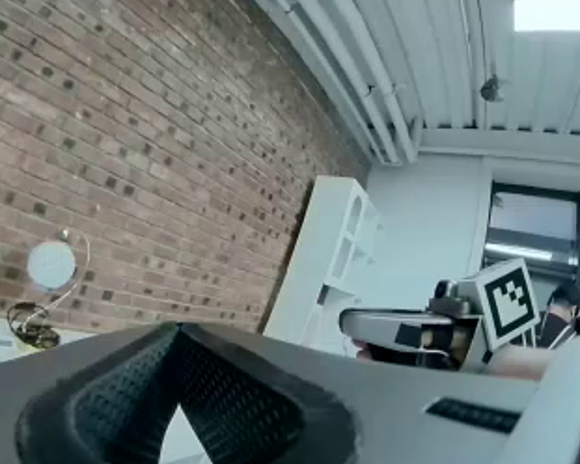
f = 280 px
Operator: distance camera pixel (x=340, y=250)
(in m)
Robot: 1.889
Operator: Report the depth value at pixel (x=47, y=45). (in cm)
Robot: 51.6
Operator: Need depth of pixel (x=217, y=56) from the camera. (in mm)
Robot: 1120
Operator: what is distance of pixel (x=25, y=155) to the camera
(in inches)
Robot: 21.9
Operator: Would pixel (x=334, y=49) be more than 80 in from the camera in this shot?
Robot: No.
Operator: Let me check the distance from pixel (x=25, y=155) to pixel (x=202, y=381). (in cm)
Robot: 90.7
